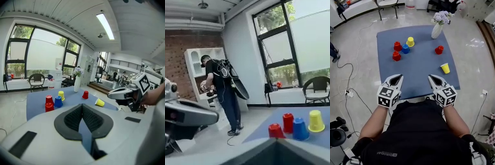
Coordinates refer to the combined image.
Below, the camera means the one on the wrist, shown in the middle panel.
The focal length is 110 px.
Q: Find the distance between the person at (221,87) and point (251,23). Answer in metres.
A: Around 1.99 meters.
Q: Find the distance between point (312,135) and point (223,117). Answer in metres.
A: Around 2.36 meters.
Q: Find the distance between point (193,5) and point (318,55). Answer in metres.
A: Around 3.13 meters.
Q: Find the distance between point (262,89) and point (325,59). Answer in metres.
A: Around 1.74 meters.
Q: Checking: how far is the person at (221,87) from my camera right now? Answer in metres.
A: Around 1.91 meters.
